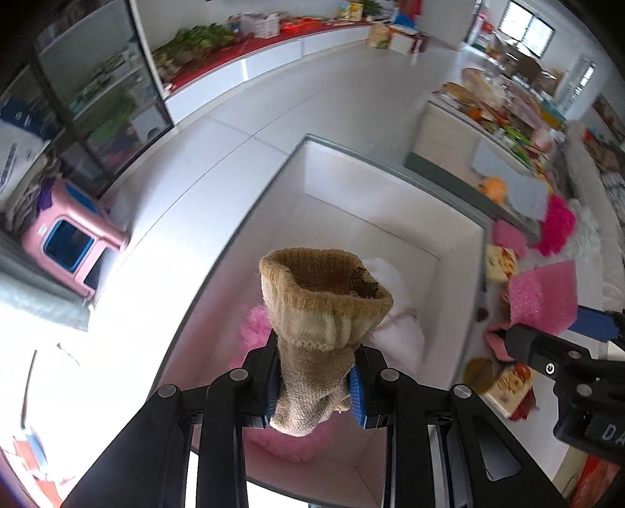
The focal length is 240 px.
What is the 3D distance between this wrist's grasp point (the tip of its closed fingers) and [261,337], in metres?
0.067

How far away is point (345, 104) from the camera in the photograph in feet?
3.865

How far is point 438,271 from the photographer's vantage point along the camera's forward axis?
0.871 feet

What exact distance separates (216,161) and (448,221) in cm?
106.8

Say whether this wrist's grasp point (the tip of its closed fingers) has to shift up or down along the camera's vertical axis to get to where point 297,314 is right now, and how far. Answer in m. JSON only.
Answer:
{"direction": "up", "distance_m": 0.020}

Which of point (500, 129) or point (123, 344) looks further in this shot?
point (123, 344)

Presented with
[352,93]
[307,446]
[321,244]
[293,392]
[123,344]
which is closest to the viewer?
[293,392]

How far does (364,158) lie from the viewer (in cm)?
20.3

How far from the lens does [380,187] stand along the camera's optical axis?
225mm

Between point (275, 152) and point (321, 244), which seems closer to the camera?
point (321, 244)

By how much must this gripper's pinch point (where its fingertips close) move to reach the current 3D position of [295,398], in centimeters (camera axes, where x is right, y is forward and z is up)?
(-0.6, -5.7, -1.0)

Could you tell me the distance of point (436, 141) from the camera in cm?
35.3

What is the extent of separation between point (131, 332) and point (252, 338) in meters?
0.868

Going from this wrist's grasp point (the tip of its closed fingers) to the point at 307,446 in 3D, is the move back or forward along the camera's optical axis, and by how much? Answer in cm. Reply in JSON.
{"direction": "forward", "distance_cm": 2.5}

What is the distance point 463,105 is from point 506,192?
1.430 feet

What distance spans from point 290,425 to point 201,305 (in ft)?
0.394

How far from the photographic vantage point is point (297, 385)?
0.073 meters

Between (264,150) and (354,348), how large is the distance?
3.663 ft

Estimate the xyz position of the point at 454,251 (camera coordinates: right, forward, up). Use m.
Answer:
(0.159, 0.241, 0.018)

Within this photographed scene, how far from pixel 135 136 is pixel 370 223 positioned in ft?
4.193

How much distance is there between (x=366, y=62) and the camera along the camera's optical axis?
1467 mm

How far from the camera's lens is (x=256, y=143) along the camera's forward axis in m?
1.027

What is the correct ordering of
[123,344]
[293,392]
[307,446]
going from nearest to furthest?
[293,392], [307,446], [123,344]

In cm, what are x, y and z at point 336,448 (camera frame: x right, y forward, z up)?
(2.3, 19.9, -18.8)

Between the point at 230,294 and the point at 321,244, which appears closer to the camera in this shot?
the point at 230,294

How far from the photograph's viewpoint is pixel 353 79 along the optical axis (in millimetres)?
1315

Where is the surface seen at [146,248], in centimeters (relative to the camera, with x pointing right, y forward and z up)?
(-69.6, 82.2, 7.8)
